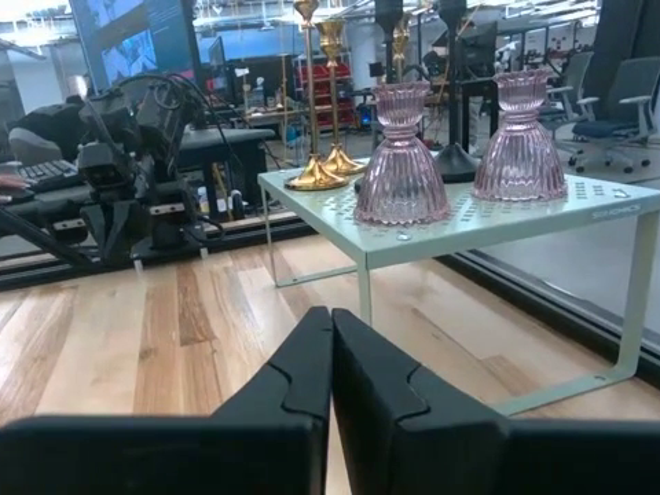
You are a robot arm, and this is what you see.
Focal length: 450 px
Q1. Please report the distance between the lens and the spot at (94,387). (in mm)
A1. ~406 mm.

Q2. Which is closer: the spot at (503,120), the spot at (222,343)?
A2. The spot at (503,120).

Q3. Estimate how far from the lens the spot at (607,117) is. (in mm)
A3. ~4747 mm.

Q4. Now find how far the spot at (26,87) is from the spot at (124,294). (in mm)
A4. ~4164 mm.

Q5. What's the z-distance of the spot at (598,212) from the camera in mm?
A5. ~320 mm.

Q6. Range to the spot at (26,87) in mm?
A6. ~3682 mm.

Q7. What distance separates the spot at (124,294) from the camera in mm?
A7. ~604 mm.

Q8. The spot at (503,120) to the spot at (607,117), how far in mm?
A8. ~5268 mm.

